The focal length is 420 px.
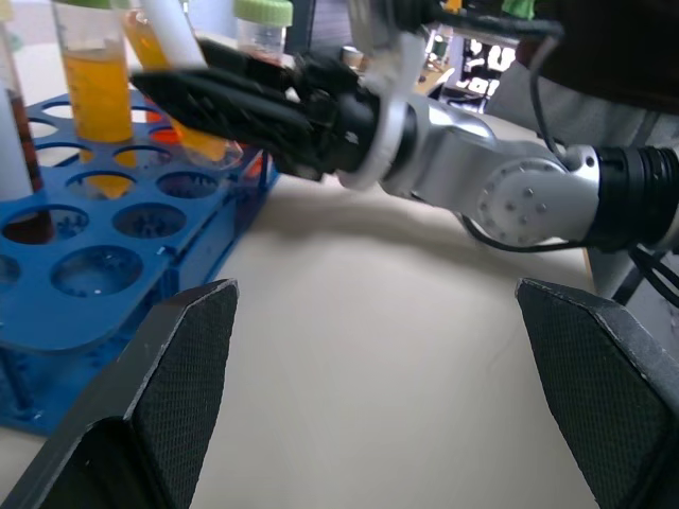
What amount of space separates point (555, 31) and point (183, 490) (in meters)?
0.21

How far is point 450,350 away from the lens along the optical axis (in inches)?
8.35

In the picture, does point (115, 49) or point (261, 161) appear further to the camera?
point (261, 161)

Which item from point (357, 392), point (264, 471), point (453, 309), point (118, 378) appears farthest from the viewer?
point (453, 309)

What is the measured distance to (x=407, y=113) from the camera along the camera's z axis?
233 millimetres

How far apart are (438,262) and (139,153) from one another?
19.1 cm

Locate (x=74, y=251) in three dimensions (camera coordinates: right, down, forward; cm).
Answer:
(-9.7, -0.2, 15.2)

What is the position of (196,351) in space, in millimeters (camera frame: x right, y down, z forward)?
(-26, 17, 76)

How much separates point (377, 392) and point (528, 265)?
0.17 m

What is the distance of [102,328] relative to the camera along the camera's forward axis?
125 mm

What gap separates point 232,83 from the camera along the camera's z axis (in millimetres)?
193

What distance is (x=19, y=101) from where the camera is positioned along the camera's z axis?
0.16 metres

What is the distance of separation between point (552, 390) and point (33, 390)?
0.16 m

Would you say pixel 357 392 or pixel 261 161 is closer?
pixel 357 392

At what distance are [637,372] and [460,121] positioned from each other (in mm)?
205

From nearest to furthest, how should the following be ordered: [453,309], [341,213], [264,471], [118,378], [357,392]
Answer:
[118,378]
[264,471]
[357,392]
[453,309]
[341,213]

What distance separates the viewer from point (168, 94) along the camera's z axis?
0.620 feet

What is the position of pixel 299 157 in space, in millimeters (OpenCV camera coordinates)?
(-21, -52, 219)

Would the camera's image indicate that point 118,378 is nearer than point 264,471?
Yes

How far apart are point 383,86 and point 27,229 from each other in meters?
0.18

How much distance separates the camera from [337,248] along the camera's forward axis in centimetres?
26.5

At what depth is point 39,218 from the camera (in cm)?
17.0

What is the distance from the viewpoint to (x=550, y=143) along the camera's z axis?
0.26 m
